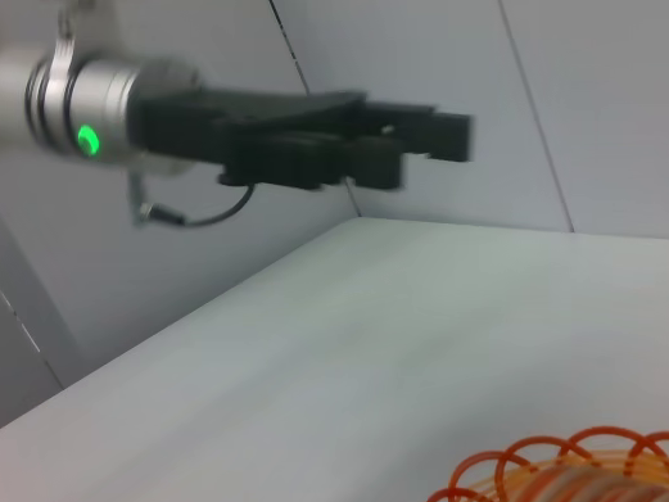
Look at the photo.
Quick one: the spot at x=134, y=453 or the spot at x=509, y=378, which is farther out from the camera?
the spot at x=134, y=453
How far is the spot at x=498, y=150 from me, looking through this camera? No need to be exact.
743 mm
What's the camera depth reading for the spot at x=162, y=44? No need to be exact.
943 mm
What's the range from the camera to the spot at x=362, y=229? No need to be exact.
1001 mm
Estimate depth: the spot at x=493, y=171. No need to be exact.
763 mm
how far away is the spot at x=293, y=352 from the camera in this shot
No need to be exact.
730 mm
